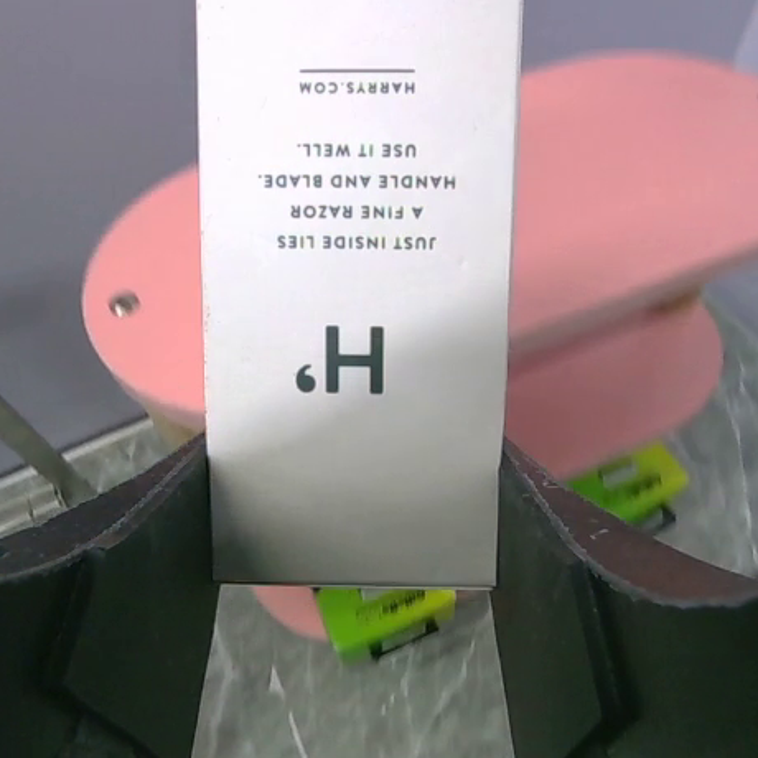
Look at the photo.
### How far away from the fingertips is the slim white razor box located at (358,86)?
76 mm

